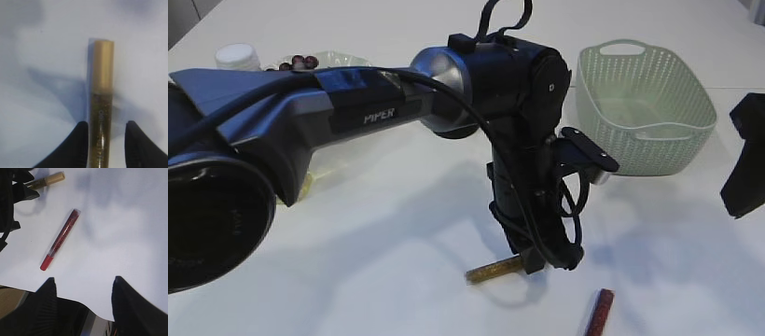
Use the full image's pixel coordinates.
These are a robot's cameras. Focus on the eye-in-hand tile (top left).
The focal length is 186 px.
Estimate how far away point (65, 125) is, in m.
0.128
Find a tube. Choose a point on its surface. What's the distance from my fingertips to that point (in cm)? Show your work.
Where the fingertips would meet: at (107, 134), depth ~ 12.0 cm
Tube: at (101, 98), depth ~ 11.4 cm
Forward = object depth - fingertip depth = 11.4 - 12.0 = -0.6 cm
Right of the fingertips ~ -0.3 cm
Down from the fingertips ~ -2.3 cm
Straight-line distance = sqrt(forward**2 + right**2 + down**2) = sqrt((-0.6)**2 + (-0.3)**2 + (-2.3)**2) = 2.4 cm
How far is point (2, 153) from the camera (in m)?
0.130
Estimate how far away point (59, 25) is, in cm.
11.0
